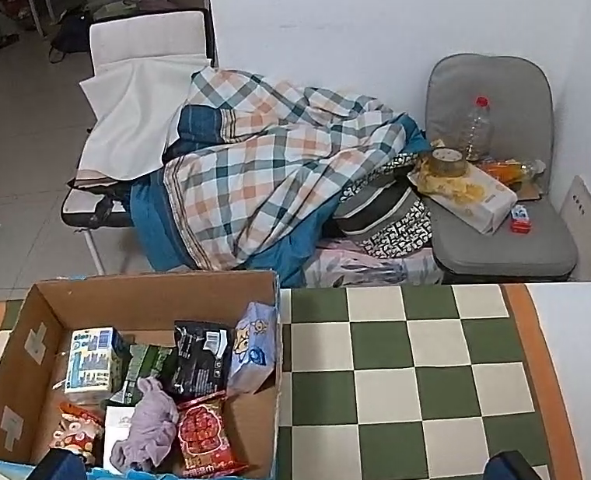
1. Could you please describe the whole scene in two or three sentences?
An open cardboard box holding several packaged items and a greyish-purple soft item sits at the lower left, beside a green-and-white checkered surface. Behind it are two chairs, with a plaid cloth with blue edges heaped between them. The grey chair on the right holds a clear bottle with a red cap, a roll of tape and some other packages.
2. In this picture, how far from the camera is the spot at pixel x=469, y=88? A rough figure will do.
Approximately 119 cm
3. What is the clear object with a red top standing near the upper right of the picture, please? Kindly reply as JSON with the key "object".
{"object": "plastic bottle"}
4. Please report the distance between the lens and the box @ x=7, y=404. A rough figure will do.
Approximately 47 cm
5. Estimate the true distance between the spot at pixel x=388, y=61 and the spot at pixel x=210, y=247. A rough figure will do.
Approximately 68 cm
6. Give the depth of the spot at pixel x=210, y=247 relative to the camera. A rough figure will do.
Approximately 119 cm
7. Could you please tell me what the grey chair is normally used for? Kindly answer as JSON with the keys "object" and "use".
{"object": "grey chair", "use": "sitting on"}
